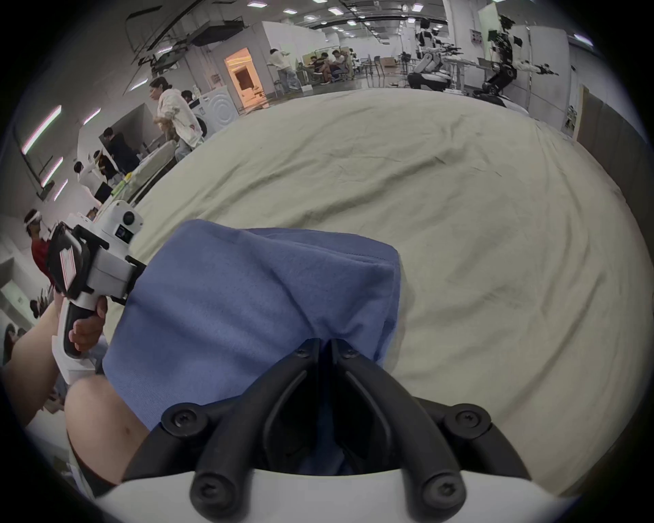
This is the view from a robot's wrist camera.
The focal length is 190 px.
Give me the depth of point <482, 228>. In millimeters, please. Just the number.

130

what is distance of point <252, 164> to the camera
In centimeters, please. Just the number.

29.3

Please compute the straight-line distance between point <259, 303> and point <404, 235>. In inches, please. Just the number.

4.7

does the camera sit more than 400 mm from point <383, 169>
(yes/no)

No

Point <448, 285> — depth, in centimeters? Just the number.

11.3

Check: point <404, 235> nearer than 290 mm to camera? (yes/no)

Yes

